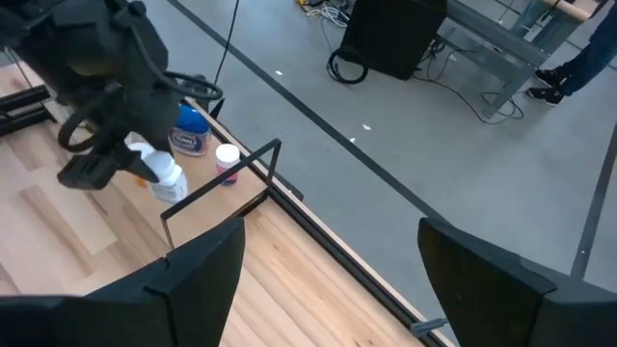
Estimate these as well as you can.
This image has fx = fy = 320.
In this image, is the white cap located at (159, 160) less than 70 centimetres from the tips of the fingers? Yes
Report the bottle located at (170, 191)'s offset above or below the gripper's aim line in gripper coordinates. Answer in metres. It's 0.13 metres down in the gripper's frame.
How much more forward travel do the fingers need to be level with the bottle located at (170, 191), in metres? The bottle located at (170, 191) is 0.32 metres ahead.
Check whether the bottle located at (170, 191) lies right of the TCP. No
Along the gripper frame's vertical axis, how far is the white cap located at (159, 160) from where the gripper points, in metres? Move 0.08 metres down.
